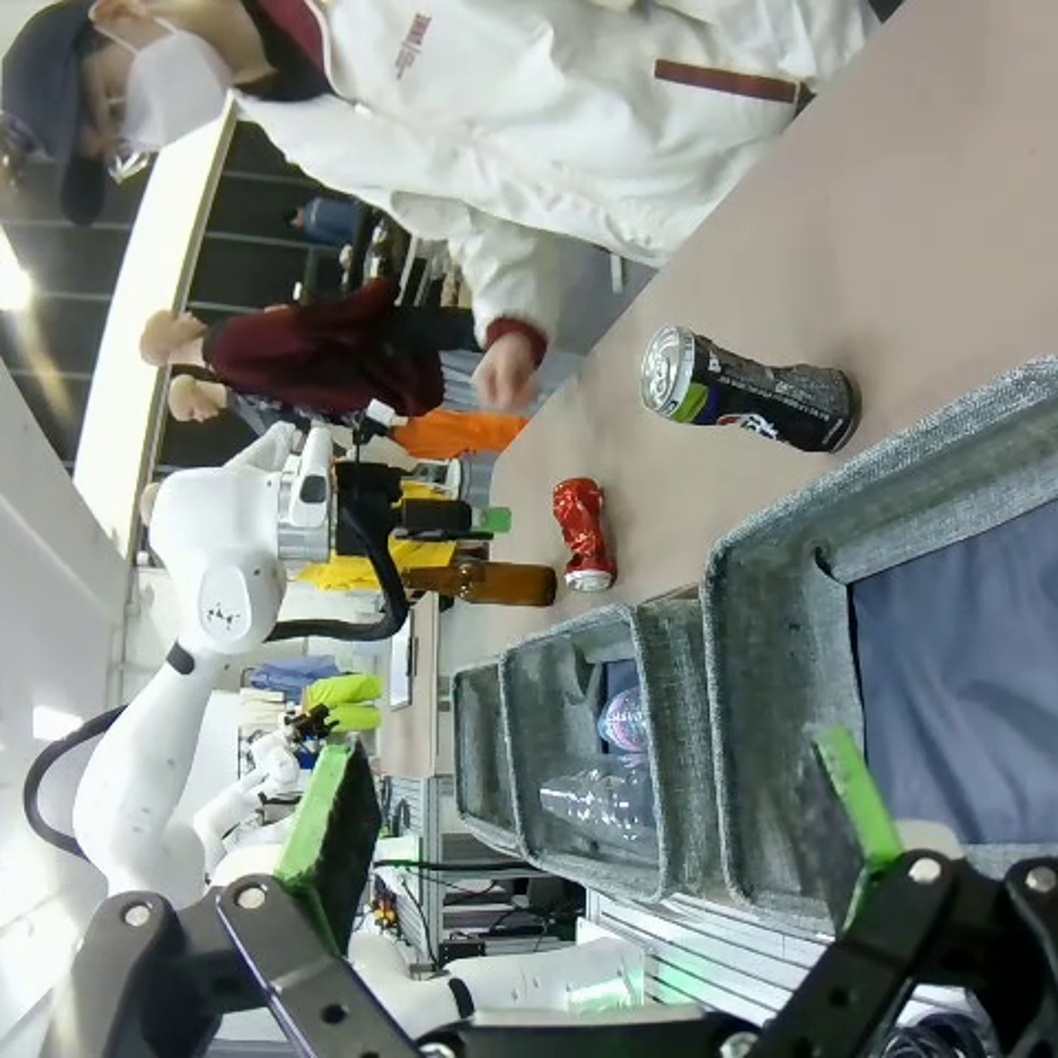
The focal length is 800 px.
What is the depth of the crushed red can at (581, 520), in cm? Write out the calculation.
Physical size ≈ 12.3 cm
Edge pixels: (575, 478), (593, 589)
Size in pixels = √((593 − 575)² + (589 − 478)²) = 112 px
Depth = focal length × physical size / size in pixels = 800 × 12.3 / 112 = 87.9 cm
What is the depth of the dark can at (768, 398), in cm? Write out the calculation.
Physical size ≈ 14.1 cm
Edge pixels: (641, 365), (856, 422)
Size in pixels = √((856 − 641)² + (422 − 365)²) = 222 px
Depth = focal length × physical size / size in pixels = 800 × 14.1 / 222 = 50.8 cm
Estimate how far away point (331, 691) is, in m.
5.340
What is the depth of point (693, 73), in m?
0.660
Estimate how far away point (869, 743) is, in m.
0.443
